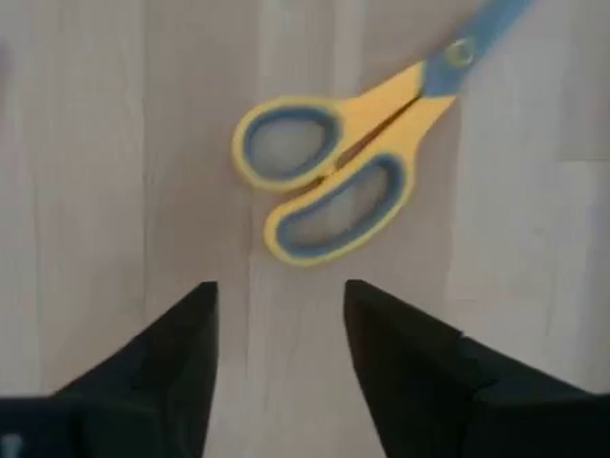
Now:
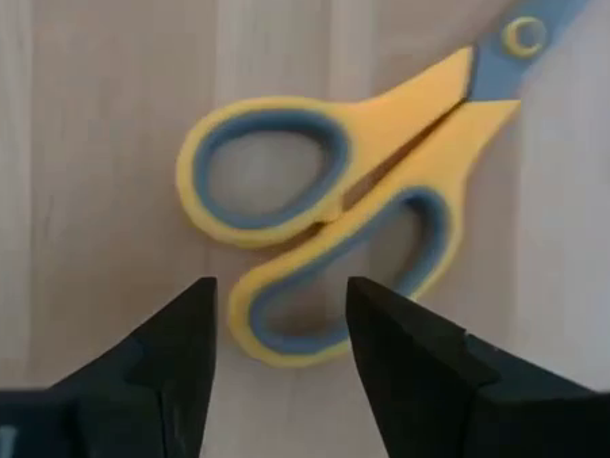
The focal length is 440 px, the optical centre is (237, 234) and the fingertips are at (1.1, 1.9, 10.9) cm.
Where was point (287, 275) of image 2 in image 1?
[300, 210]
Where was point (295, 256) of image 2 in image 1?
[305, 198]
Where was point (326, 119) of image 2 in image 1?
[325, 111]
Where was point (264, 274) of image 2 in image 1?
[285, 210]
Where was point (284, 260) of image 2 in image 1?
[298, 201]
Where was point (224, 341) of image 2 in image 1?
[261, 252]
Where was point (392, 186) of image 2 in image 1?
[369, 153]
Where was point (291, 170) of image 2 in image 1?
[304, 142]
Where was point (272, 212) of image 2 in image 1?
[291, 170]
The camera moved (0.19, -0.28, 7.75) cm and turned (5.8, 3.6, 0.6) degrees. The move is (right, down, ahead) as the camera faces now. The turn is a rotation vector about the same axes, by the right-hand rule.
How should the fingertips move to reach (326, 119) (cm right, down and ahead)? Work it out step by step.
Same point in image 1: (325, 111)
Lens distortion: small
With the camera's turn undone = (325, 111) rotated by (-5.8, -3.6, -0.6) degrees = (294, 158)
Parallax in y = 158 - 119 = 39 px
Pixels from centre = 158 - 234 = -76 px
Depth = (focal length * move down - pixels from centre * move ahead) / parallax = (440 * (-0.28) - (-76) * 7.75) / 39 = (-123.2 - (-589)) / 39 = 465.8 / 39 = 11.9 cm
Right of the camera = (x - centre x) * depth / focal length = (326 - 237) * 11.9 / 440 = 2.4 cm
Down from the camera = (y - centre y) * depth / focal length = (119 - 234) * 11.9 / 440 = -3.1 cm
Offset = (right, down, depth) - fingertips = (2.4, -3.1, 11.9) - (1.1, 1.9, 10.9) = (1.3, -5.0, 1.0) cm
If I closed now, would that point be between the fingertips? no
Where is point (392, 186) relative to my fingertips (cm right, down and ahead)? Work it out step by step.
Same point in image 1: (369, 153)
Lens distortion: small
With the camera's turn undone = (369, 153) rotated by (-5.8, -3.6, -0.6) degrees = (337, 198)
Parallax in x = 337 - 392 = -55 px
Pixels from centre = 337 - 237 = 100 px
Depth = (focal length * move right - pixels from centre * move ahead) / parallax = (440 * 0.19 - 100 * 7.75) / (-55) = (83.6 - 775) / (-55) = -691.4 / (-55) = 12.6 cm
Right of the camera = (x - centre x) * depth / focal length = (392 - 237) * 12.6 / 440 = 4.4 cm
Down from the camera = (y - centre y) * depth / focal length = (186 - 234) * 12.6 / 440 = -1.4 cm
Offset = (right, down, depth) - fingertips = (4.4, -1.4, 12.6) - (1.1, 1.9, 10.9) = (3.3, -3.3, 1.7) cm
If I closed now, would that point be between the fingertips? no
